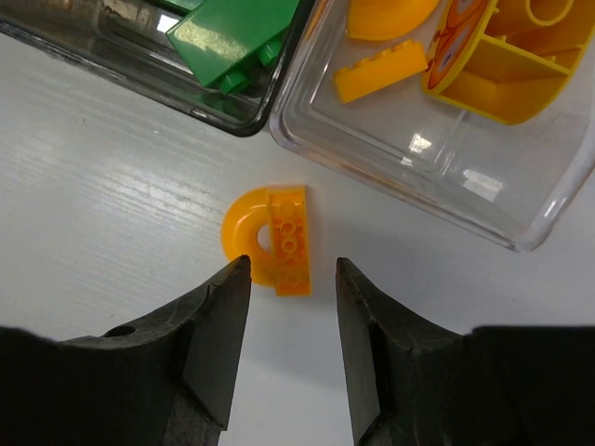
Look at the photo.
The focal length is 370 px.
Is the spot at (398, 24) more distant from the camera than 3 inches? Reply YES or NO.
YES
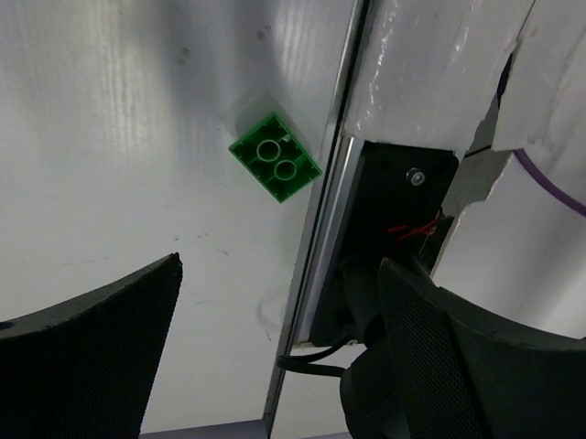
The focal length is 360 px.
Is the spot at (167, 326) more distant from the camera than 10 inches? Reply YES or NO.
NO
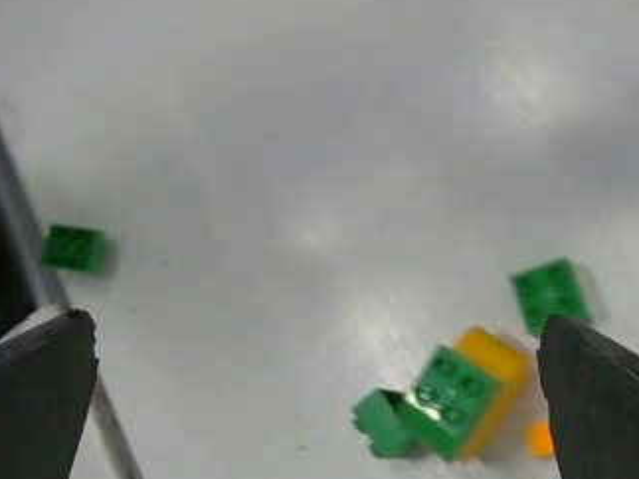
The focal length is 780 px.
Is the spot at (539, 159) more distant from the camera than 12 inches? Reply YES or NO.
YES
